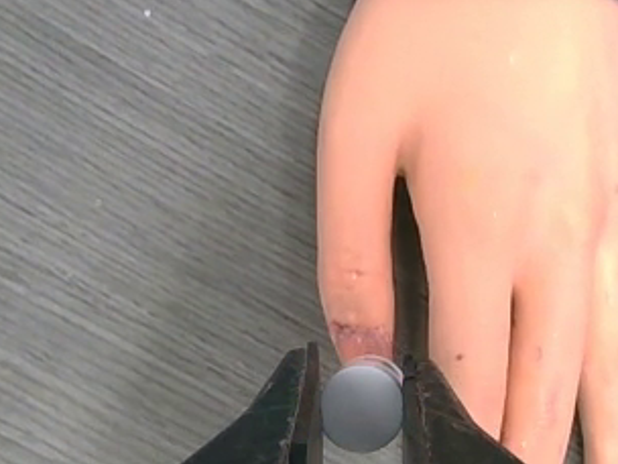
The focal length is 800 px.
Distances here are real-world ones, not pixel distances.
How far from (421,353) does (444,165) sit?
5.8cm

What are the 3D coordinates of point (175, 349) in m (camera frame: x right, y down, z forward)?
(-0.032, 0.029, 0.197)

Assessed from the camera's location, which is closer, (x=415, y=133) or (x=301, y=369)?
(x=301, y=369)

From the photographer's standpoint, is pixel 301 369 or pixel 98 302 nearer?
pixel 301 369

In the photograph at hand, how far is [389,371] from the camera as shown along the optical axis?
0.140 meters

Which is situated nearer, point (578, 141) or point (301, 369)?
point (301, 369)

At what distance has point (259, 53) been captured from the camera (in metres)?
0.207

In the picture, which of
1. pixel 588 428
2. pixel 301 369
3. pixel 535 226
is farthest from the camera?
pixel 588 428

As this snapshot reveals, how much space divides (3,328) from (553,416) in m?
0.131

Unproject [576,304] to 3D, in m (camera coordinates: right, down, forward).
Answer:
(0.060, 0.016, 0.174)

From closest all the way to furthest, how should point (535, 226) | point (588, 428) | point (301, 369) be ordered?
point (301, 369) → point (535, 226) → point (588, 428)

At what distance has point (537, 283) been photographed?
0.563 ft

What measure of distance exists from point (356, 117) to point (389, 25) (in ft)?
0.069

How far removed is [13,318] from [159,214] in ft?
0.138

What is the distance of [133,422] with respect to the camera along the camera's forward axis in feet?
0.638

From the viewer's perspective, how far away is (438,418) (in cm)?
10.8

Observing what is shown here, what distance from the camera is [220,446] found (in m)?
0.099

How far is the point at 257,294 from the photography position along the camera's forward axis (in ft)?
0.659

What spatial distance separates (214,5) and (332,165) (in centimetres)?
5.9

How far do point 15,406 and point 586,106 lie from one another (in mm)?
148

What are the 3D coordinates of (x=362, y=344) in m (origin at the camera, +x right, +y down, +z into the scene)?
(0.012, 0.026, 0.178)

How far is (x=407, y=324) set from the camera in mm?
205

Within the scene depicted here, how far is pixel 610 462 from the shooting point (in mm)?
191
